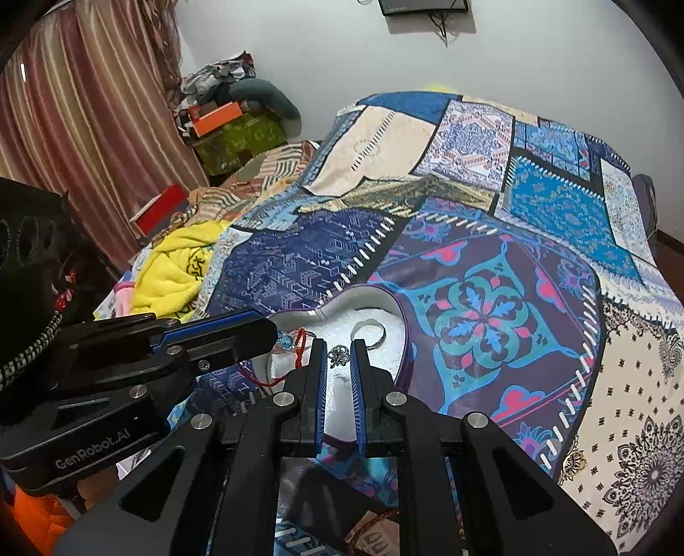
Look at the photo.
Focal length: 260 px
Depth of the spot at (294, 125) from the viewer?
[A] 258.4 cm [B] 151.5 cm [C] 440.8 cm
B

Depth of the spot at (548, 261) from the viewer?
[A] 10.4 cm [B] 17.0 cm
B

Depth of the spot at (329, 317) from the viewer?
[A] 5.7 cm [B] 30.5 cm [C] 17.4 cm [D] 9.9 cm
C

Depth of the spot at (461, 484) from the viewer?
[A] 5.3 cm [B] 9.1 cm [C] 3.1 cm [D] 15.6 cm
A

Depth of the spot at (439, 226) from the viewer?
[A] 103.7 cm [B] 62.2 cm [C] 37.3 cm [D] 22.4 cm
D

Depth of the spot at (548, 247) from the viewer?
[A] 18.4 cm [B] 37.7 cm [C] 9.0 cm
A

